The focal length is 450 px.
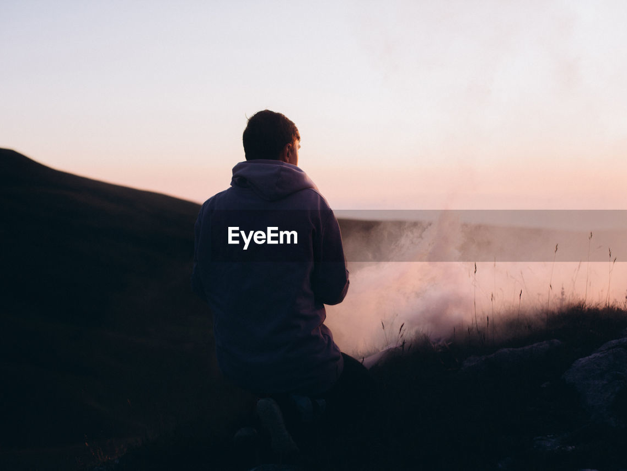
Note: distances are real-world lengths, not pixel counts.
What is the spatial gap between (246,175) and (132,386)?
33.7 feet

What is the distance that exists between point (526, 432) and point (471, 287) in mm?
5322

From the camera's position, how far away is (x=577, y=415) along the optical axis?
3.26m

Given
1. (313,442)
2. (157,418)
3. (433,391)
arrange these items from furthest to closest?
(157,418), (433,391), (313,442)

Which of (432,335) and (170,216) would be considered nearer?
(432,335)

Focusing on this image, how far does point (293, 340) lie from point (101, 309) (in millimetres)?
14536

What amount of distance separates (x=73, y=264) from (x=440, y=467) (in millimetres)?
17513

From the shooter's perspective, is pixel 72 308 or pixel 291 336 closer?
pixel 291 336

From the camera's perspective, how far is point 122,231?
72.2 ft

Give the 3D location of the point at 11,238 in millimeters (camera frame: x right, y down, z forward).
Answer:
(-11261, 124, 17012)

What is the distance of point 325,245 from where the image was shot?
292cm

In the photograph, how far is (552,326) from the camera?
4823 millimetres

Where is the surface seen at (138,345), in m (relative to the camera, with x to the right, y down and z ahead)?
(-5.21, 3.29, 13.57)

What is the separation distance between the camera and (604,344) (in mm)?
3980

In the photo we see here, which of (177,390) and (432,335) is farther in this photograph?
(177,390)

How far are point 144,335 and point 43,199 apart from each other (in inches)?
465

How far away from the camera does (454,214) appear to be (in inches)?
356

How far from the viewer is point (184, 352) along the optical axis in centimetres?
1341

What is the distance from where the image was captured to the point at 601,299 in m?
5.86

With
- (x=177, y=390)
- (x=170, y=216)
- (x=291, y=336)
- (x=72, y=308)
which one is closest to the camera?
(x=291, y=336)

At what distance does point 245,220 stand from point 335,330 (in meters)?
8.30

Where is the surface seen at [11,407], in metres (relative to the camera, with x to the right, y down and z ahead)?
(-6.28, 3.58, 9.50)

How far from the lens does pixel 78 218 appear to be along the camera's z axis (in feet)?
70.4
